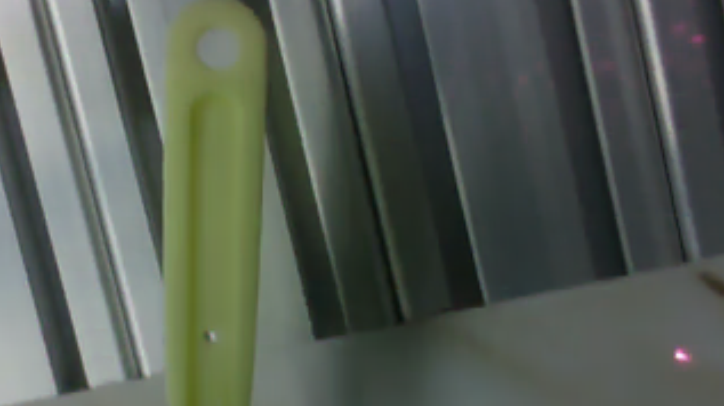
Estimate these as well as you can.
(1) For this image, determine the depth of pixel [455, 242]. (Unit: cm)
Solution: Pixel [455, 242] lies at roughly 30 cm from the camera.
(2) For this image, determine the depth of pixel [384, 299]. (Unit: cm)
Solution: Pixel [384, 299] lies at roughly 30 cm from the camera.
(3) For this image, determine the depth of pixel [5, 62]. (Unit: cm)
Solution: Pixel [5, 62] lies at roughly 29 cm from the camera.
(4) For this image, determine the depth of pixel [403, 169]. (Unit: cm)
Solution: Pixel [403, 169] lies at roughly 30 cm from the camera.
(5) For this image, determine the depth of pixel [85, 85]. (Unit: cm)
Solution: Pixel [85, 85] lies at roughly 29 cm from the camera.
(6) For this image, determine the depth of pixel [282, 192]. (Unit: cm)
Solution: Pixel [282, 192] lies at roughly 30 cm from the camera.
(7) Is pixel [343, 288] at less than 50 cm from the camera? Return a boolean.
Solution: True
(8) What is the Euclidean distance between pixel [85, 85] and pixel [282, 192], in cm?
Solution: The distance from pixel [85, 85] to pixel [282, 192] is 7 cm.
